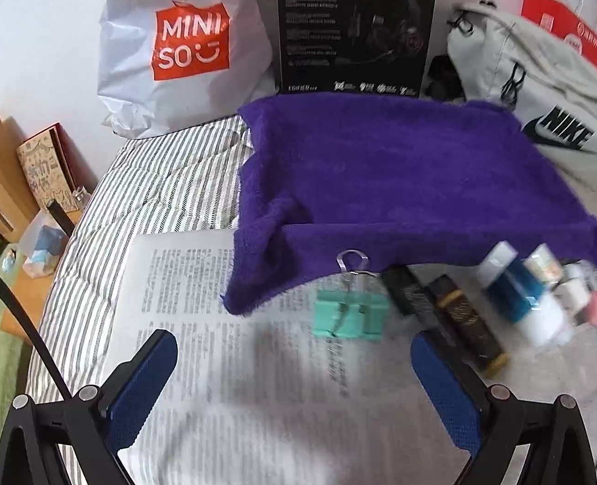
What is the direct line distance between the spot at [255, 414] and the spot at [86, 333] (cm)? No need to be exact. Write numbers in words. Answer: fourteen centimetres
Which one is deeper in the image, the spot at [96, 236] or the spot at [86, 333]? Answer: the spot at [96, 236]
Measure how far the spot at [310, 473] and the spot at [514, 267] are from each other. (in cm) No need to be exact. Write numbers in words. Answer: eighteen centimetres
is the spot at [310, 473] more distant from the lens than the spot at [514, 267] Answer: no
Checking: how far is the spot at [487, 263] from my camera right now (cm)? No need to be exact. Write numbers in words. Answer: sixteen centimetres
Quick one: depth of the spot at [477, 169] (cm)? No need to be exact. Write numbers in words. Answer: twenty-six centimetres
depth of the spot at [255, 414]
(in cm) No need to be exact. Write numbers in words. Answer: thirteen centimetres
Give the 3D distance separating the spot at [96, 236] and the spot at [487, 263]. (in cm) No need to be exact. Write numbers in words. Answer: thirty-three centimetres
